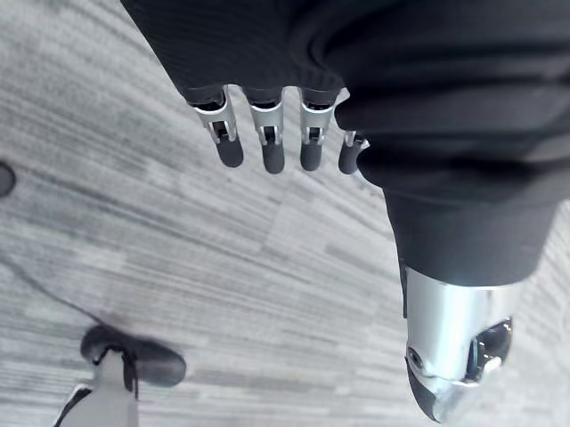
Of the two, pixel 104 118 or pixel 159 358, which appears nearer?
pixel 104 118

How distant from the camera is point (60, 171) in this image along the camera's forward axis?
0.47 meters

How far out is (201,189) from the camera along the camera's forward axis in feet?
1.96

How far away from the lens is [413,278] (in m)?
0.08

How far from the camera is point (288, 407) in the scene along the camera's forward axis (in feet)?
2.69

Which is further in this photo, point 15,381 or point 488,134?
point 15,381

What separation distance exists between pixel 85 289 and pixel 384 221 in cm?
87.2

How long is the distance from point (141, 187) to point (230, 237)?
21.6 cm

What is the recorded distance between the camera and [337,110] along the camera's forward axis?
73 mm

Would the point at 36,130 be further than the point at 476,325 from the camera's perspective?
Yes

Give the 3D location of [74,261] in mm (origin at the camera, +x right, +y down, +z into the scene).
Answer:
(-405, 76, 495)

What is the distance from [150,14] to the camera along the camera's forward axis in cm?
6.6

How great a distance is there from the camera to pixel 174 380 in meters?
0.62

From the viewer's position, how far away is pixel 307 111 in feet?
0.45

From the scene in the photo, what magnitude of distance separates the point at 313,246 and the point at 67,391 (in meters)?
0.62

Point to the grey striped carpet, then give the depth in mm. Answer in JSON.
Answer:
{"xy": [179, 257], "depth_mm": 591}

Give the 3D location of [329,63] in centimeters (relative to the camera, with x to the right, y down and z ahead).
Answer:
(0.9, -4.0, 6.8)

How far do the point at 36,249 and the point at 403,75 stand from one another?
0.63 meters
